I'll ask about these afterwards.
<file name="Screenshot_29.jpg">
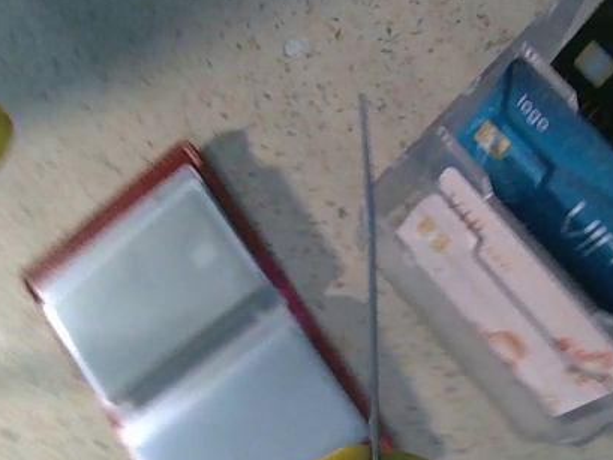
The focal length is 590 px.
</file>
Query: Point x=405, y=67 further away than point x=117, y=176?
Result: Nope.
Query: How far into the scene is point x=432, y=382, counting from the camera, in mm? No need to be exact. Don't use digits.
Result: Two hundred twenty-three millimetres.
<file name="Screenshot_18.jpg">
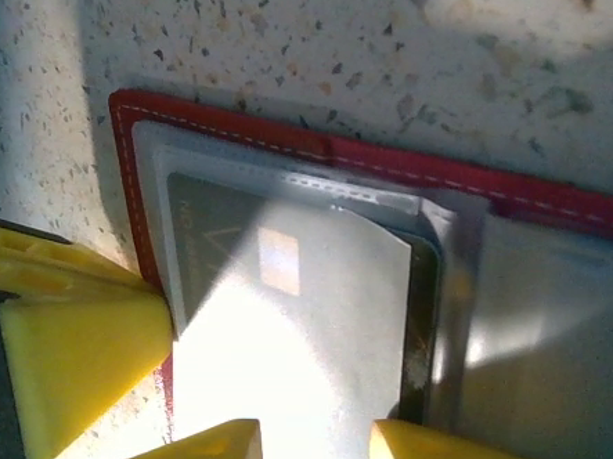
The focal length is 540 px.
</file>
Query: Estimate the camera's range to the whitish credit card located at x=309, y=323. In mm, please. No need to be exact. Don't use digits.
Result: Ninety-five millimetres.
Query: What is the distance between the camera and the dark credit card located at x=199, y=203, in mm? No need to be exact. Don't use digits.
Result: One hundred four millimetres.
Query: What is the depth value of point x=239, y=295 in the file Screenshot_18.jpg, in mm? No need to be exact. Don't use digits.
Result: One hundred five millimetres.
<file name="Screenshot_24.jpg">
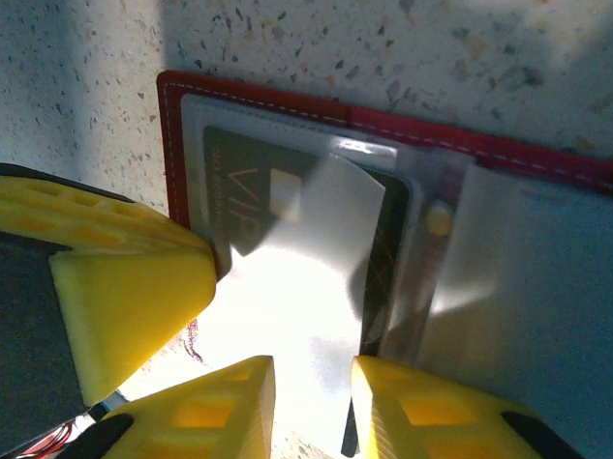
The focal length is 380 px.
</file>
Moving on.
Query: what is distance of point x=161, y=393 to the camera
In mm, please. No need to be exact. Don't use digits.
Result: Seventy-one millimetres.
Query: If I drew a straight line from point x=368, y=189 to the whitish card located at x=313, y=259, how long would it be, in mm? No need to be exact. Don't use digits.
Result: Twenty-three millimetres.
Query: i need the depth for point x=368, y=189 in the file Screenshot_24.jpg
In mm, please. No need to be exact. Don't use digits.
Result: Seventy-four millimetres.
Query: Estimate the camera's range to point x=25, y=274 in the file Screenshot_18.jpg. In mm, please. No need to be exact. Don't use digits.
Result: One hundred thirteen millimetres.
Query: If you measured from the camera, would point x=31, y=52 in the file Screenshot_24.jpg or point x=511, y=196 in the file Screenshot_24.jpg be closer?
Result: Point x=511, y=196 in the file Screenshot_24.jpg.
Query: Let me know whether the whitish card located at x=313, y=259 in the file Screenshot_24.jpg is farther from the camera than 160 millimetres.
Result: Nope.
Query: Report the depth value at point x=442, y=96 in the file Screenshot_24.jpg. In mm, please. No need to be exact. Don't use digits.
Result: Sixty-five millimetres.
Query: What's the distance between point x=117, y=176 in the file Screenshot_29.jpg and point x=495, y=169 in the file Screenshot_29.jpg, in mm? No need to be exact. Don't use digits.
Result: One hundred seventy-one millimetres.
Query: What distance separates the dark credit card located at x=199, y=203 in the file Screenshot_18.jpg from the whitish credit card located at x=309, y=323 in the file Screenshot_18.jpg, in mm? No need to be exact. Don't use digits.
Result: Thirty-one millimetres.
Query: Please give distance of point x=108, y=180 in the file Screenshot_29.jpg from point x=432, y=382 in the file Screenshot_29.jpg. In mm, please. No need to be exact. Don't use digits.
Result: One hundred sixty-nine millimetres.
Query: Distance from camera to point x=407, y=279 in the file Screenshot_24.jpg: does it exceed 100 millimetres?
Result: Nope.
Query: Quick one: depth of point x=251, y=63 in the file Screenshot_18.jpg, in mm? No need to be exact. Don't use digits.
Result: Ninety-two millimetres.
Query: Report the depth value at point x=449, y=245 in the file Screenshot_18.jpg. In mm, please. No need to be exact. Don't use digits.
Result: Seventy-three millimetres.
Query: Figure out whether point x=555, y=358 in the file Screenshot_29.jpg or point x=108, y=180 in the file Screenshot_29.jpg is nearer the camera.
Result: Point x=555, y=358 in the file Screenshot_29.jpg.
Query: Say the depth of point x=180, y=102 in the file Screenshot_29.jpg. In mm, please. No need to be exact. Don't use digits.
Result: Two hundred sixty-six millimetres.
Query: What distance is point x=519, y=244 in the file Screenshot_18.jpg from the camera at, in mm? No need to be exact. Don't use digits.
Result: Sixty-seven millimetres.
